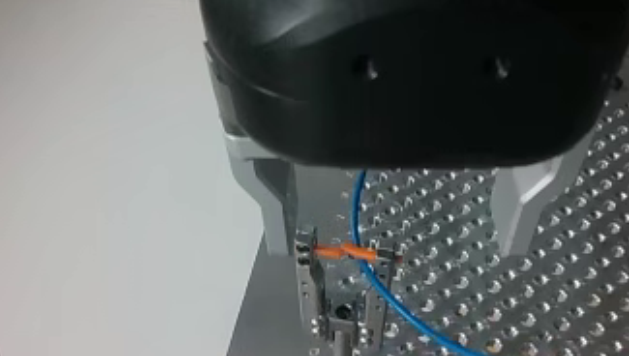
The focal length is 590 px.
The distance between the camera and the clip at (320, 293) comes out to 8 in.
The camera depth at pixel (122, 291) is 15 in.
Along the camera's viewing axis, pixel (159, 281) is 15 in out.
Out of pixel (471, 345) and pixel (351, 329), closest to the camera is pixel (351, 329).
